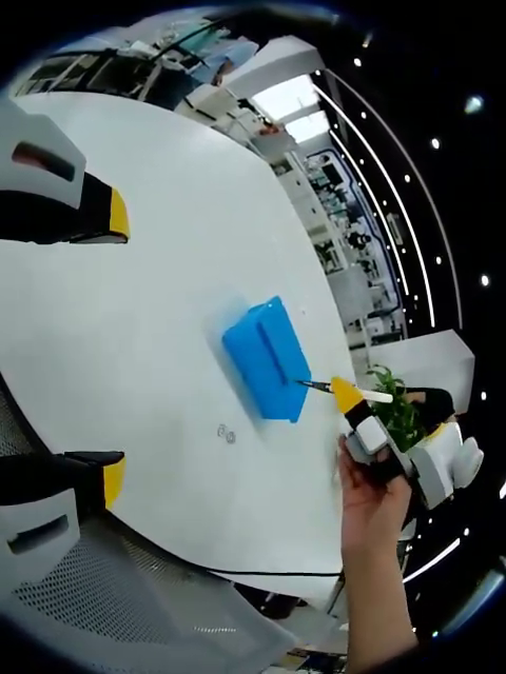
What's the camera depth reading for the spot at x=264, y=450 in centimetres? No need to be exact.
33 cm

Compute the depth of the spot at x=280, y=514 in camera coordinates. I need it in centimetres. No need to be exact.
33 cm

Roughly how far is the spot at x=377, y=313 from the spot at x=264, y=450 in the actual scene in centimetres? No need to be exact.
473 cm

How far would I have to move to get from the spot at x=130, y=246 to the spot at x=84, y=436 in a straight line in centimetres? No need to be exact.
20 cm

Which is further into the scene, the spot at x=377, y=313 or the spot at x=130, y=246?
The spot at x=377, y=313

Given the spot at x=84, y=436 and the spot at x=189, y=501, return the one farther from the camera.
The spot at x=189, y=501

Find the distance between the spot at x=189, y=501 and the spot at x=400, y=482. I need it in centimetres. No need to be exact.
21 cm

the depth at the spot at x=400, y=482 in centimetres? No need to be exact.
13 cm

